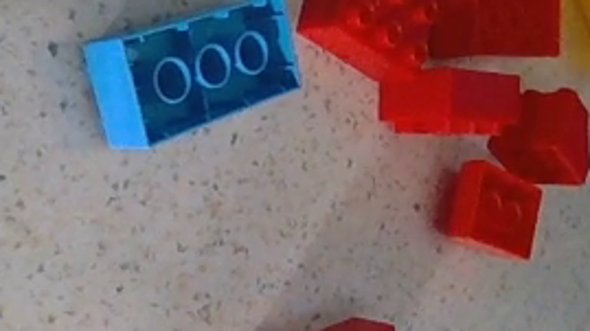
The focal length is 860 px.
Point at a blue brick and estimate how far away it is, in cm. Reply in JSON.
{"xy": [191, 75], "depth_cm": 24.8}
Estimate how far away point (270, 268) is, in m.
0.301
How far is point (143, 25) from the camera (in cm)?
26.1
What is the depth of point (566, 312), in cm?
43.3
